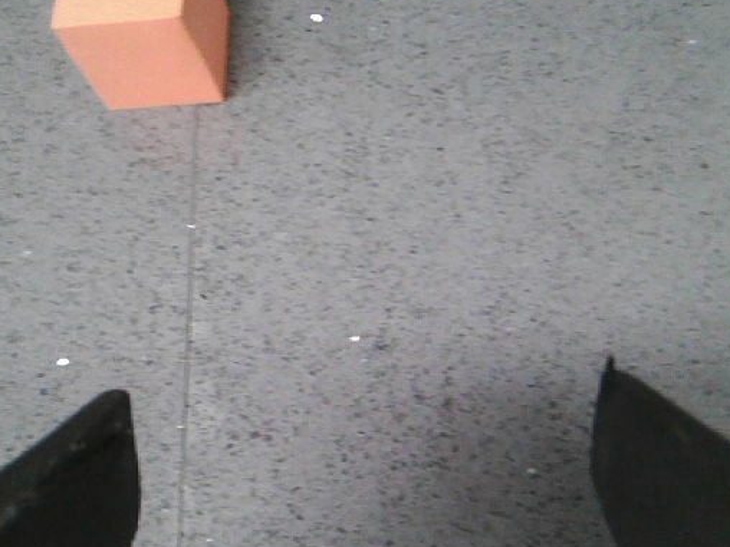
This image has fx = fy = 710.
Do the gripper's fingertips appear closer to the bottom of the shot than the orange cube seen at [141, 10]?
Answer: Yes.
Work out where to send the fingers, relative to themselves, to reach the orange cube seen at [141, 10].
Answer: About 0.097 m to the left, 0.055 m up and 0.229 m forward.
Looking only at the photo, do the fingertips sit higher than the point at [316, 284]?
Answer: No.
